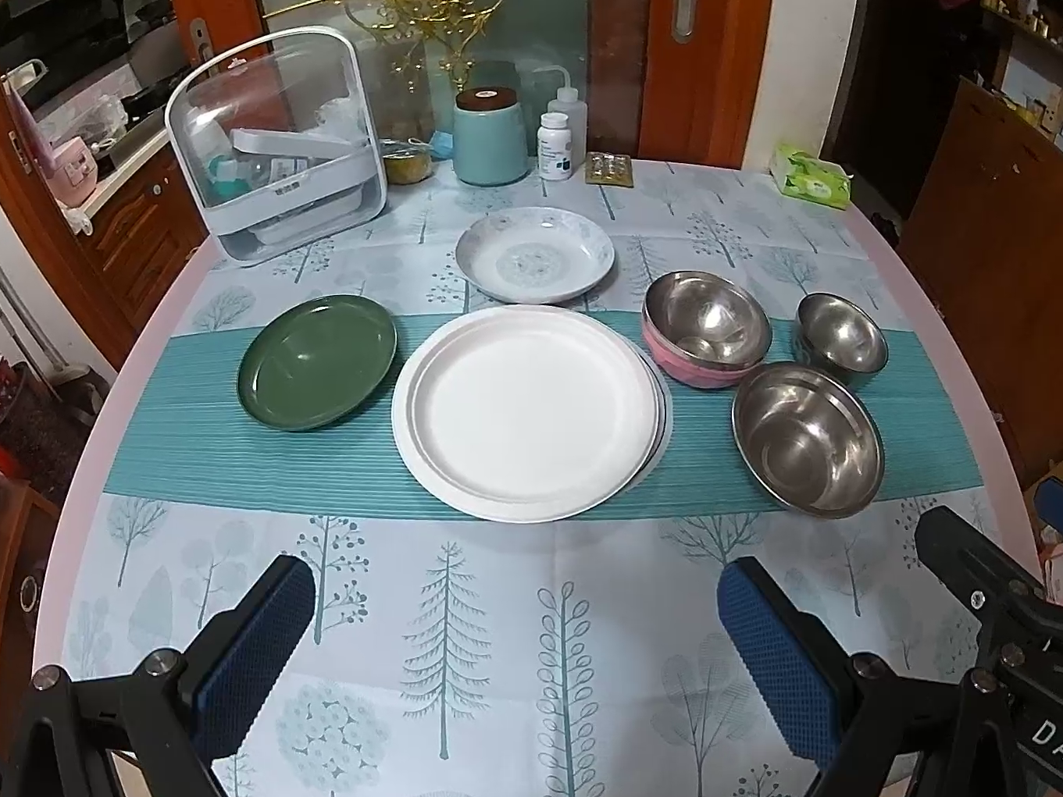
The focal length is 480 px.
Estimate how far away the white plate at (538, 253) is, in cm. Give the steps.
Real span: about 18.0 cm
Edge pixels: (455, 255), (614, 255)
Span in pixels = 614 - 455 = 159 px
Distance = focal length * real span / span in pixels = 480 * 18.0 / 159 = 54.3 cm
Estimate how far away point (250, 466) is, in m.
0.403
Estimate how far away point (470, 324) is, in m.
0.460
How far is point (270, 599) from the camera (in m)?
0.089
